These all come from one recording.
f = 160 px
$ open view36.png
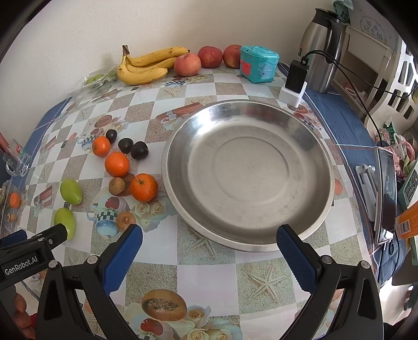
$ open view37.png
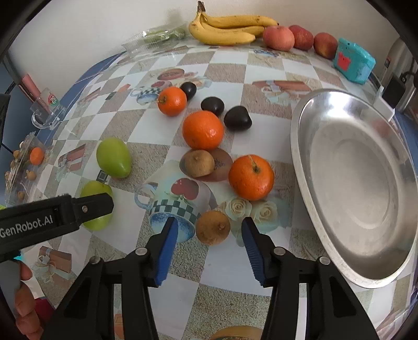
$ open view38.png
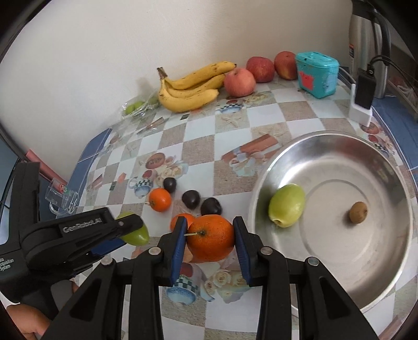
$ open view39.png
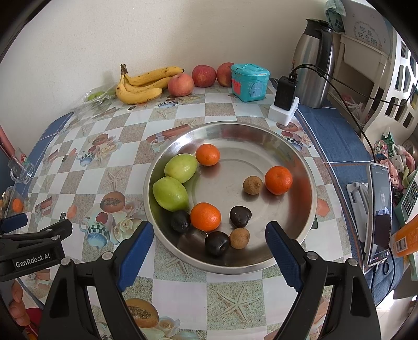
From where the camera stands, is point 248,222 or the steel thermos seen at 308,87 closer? Going with point 248,222.
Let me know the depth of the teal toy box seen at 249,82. Approximately 313mm.
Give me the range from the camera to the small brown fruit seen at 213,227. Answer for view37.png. Approximately 110mm.
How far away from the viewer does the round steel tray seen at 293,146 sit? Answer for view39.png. 226mm.
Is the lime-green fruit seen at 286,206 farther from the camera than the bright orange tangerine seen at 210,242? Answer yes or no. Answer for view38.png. yes
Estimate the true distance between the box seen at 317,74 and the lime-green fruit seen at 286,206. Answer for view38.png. 268mm
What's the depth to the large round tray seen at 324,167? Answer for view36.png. Roughly 187mm from the viewpoint.
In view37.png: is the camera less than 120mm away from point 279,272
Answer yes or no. yes
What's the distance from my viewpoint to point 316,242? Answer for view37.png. 111mm, roughly.
